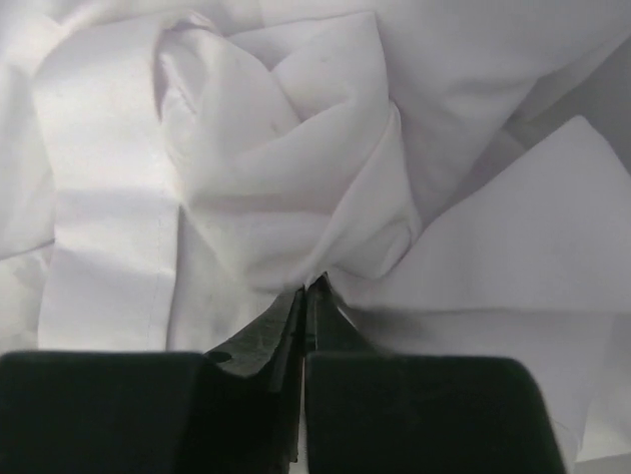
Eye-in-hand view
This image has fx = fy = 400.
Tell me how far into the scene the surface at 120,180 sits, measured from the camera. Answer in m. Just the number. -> 0.15
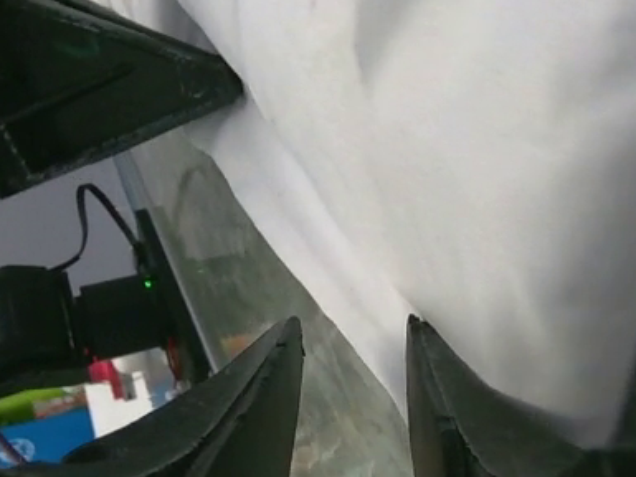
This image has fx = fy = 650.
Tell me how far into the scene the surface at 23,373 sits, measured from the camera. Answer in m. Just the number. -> 0.47
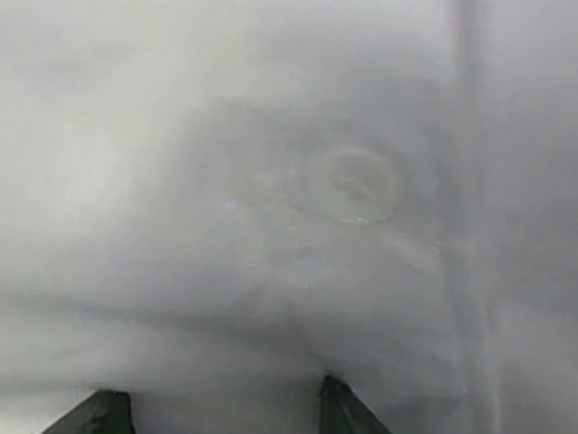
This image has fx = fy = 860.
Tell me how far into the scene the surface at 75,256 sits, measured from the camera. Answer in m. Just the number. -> 0.14
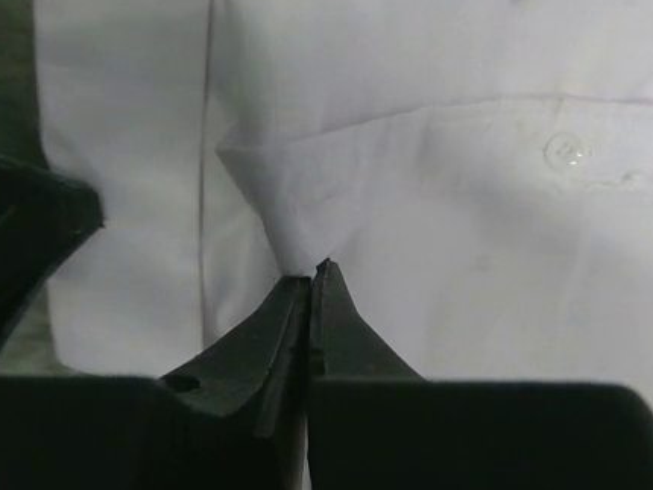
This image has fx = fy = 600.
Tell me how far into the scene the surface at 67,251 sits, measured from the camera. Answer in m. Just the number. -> 0.16
